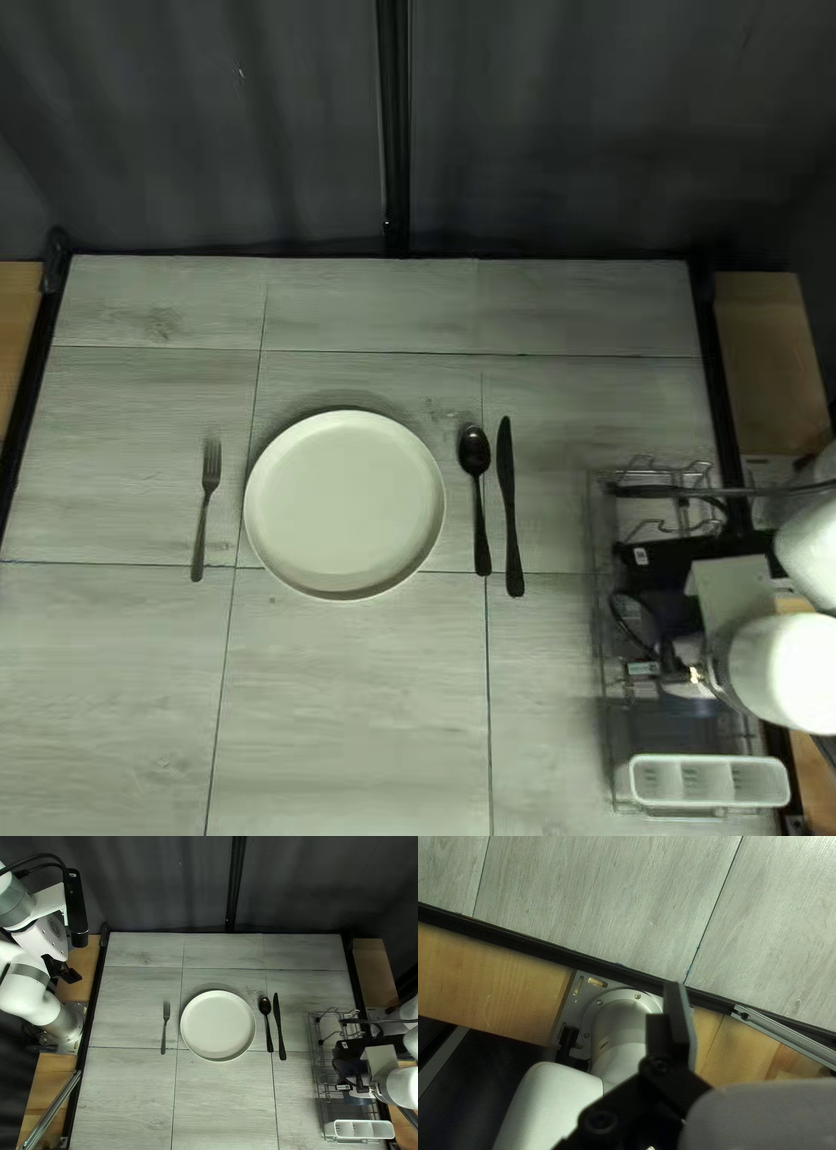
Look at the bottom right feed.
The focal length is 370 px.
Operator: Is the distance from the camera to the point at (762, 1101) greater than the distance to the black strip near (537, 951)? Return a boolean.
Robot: False
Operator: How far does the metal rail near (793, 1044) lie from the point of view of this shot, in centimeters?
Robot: 49.2 centimeters.
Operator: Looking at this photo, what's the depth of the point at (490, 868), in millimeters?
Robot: 475 millimeters.
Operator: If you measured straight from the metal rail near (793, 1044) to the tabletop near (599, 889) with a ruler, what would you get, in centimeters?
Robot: 33.1 centimeters.
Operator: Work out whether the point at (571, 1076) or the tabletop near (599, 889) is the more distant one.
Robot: The tabletop near (599, 889).
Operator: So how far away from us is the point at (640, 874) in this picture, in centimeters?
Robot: 49.0 centimeters.
